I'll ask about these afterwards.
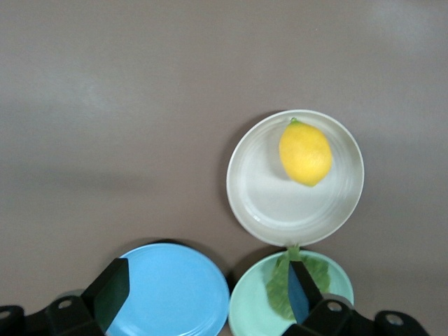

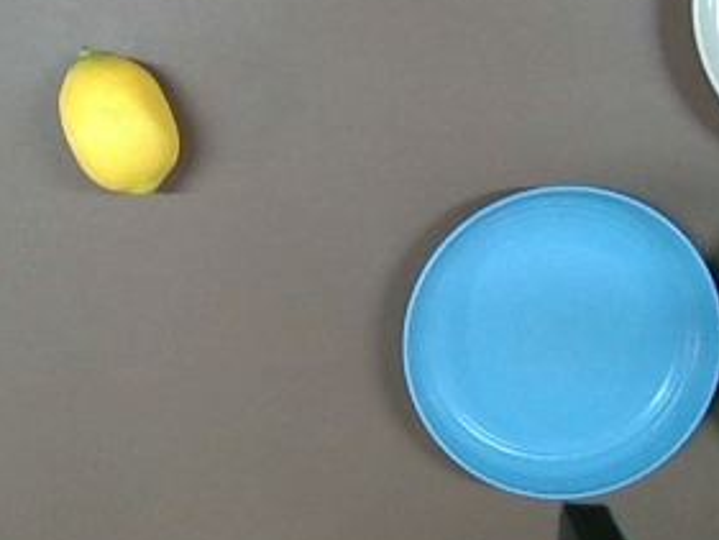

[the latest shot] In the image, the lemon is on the left.
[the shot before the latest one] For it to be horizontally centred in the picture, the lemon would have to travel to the left.
